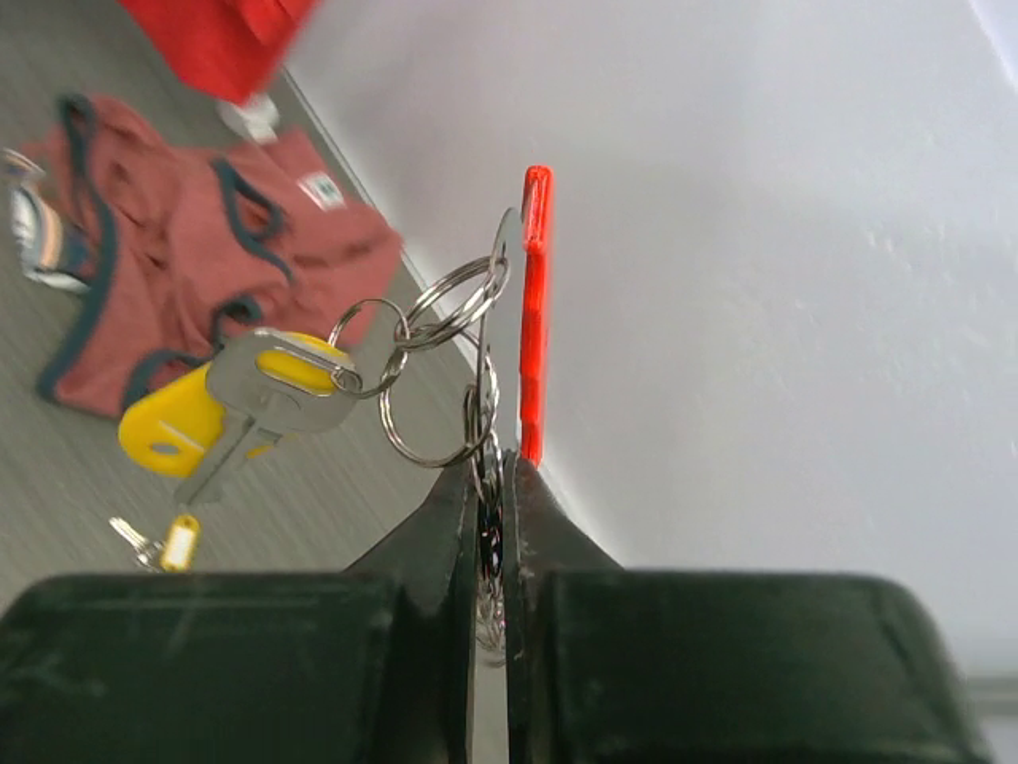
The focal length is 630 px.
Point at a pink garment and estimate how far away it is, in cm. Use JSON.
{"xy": [210, 245], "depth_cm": 58.0}
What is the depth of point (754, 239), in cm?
57.9
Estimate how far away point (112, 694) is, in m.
0.031
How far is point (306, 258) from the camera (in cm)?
67.4
